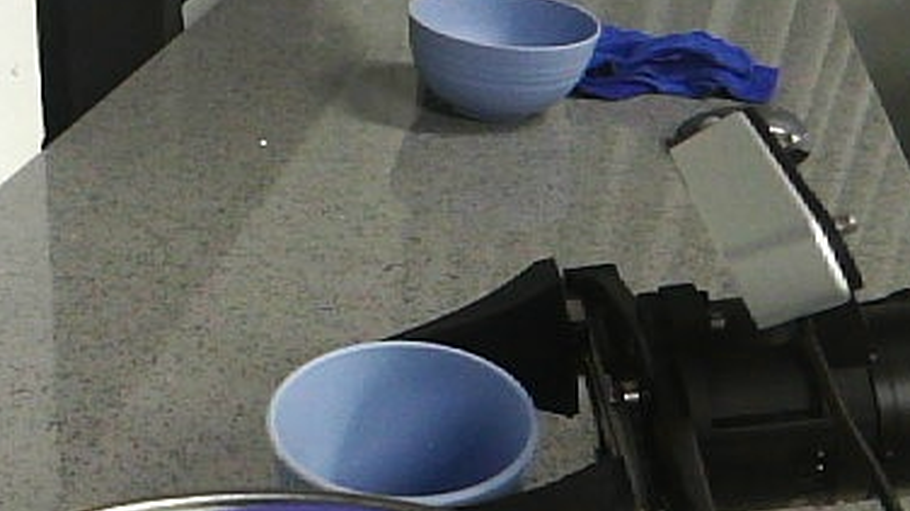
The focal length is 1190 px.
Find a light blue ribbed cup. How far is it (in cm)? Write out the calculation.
Position in the image: (390, 417)
Edges: (271, 402), (537, 438)
Size in the image = √((537 − 271)² + (438 − 402)²) = 268 px
True size ≈ 8.6 cm
Depth = focal length × true size ÷ size in the image = 1190 × 8.6 ÷ 268 = 38.2 cm
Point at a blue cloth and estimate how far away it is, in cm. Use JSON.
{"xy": [632, 64], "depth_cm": 97.8}
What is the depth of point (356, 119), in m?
0.880
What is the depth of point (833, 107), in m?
0.977
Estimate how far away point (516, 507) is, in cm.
33.9
